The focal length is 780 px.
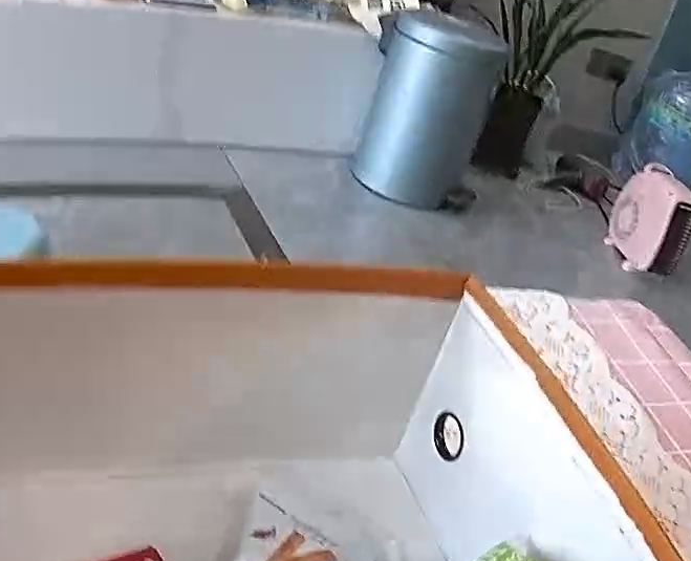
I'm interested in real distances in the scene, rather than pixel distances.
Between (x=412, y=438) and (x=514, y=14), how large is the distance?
1688 millimetres

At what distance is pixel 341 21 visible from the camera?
5.557ft

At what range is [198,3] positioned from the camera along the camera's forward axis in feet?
5.15

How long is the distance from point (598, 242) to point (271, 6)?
957 millimetres

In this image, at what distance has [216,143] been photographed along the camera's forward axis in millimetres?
1717

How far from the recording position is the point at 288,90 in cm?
170.1

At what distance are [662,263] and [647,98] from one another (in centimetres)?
83.1

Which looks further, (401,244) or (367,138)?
(367,138)

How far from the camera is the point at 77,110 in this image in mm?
1549

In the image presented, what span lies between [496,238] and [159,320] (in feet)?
4.83

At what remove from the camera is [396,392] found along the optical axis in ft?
1.25

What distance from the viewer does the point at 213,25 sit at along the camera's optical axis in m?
1.55

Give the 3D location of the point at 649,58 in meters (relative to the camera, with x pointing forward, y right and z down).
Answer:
(2.359, 0.982, -0.757)

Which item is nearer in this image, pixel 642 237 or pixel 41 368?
pixel 41 368

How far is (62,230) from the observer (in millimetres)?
1294

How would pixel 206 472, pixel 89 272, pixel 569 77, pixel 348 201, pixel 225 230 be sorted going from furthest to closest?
pixel 569 77 > pixel 348 201 > pixel 225 230 > pixel 206 472 > pixel 89 272

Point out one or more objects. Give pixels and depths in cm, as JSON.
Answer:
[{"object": "orange-rimmed white cardboard box", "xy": [105, 281], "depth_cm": 28.9}]

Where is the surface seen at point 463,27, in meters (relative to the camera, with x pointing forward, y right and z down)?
(1.624, 0.256, -0.552)
